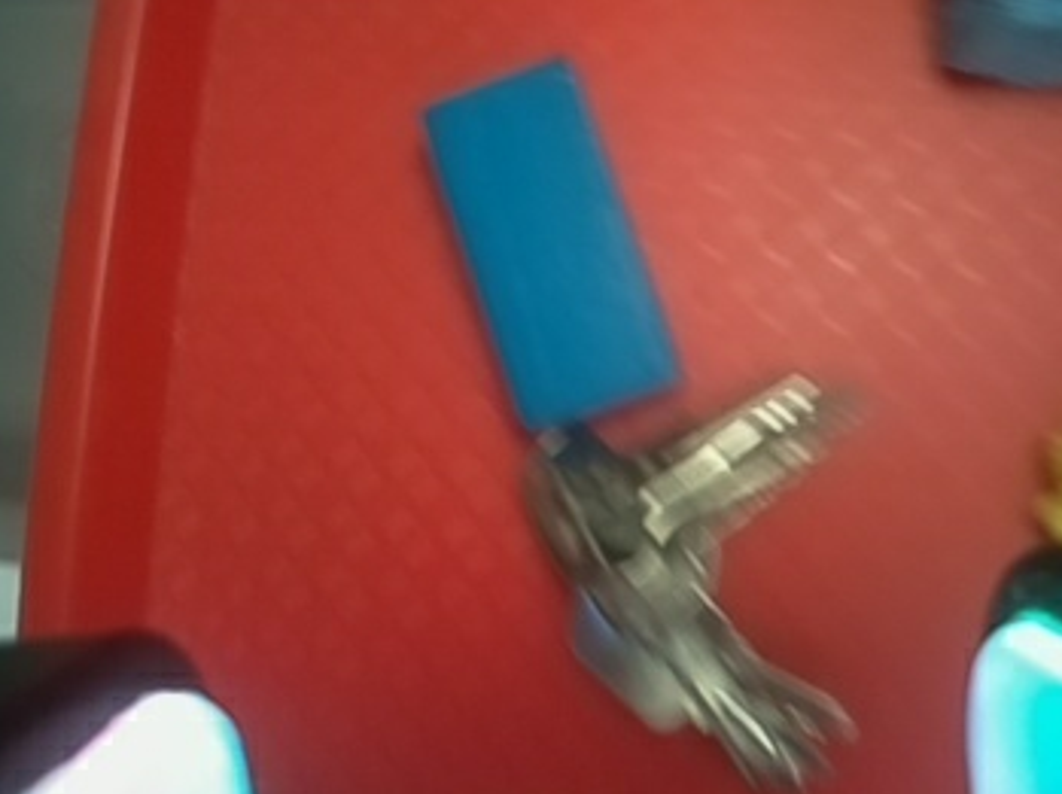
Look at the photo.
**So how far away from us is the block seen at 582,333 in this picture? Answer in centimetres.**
17.6 cm

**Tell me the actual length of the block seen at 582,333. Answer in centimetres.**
6.2 cm

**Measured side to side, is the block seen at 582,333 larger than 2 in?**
no

